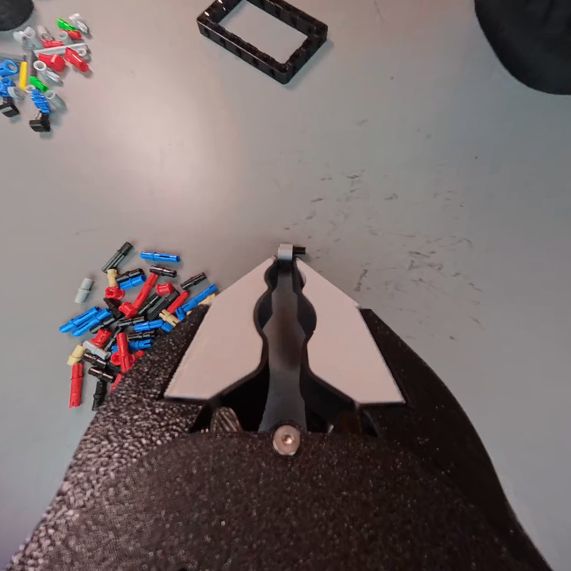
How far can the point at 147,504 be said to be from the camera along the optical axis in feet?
0.14

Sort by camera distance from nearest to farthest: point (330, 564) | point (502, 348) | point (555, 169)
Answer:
point (330, 564) → point (502, 348) → point (555, 169)

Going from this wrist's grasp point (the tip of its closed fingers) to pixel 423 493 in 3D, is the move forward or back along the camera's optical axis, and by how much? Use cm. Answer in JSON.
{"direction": "back", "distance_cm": 10.8}

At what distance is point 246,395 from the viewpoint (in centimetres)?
6.9

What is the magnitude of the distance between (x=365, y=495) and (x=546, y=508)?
170 millimetres

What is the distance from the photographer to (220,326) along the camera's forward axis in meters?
0.09

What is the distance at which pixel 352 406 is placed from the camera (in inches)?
2.47

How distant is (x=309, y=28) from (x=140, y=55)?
0.13m

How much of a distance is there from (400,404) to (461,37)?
0.28m

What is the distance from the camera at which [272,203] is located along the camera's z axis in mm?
164

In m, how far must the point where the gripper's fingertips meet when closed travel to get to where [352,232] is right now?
0.05

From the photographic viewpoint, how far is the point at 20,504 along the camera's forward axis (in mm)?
132

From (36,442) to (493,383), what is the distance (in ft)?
0.88

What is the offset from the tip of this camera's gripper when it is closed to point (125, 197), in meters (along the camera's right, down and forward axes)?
(-0.111, -0.047, 0.014)

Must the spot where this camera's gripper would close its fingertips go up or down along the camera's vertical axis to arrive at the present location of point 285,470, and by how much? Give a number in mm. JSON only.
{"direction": "down", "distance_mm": 51}

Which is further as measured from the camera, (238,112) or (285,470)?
(238,112)

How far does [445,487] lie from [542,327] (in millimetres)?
161

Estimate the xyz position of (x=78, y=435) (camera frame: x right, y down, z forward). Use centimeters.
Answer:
(-12.0, 8.7, 13.9)

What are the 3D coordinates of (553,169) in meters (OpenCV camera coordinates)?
(0.183, -0.080, 0.164)

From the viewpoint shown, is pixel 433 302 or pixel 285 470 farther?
pixel 433 302

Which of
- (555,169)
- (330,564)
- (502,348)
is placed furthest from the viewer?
(555,169)

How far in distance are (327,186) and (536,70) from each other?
0.17 meters

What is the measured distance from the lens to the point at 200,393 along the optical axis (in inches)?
2.54

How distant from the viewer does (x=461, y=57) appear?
0.18 metres

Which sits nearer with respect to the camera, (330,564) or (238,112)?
(330,564)

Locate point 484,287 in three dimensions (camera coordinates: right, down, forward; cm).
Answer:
(12.5, 0.1, 15.1)

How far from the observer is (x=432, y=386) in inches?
2.65
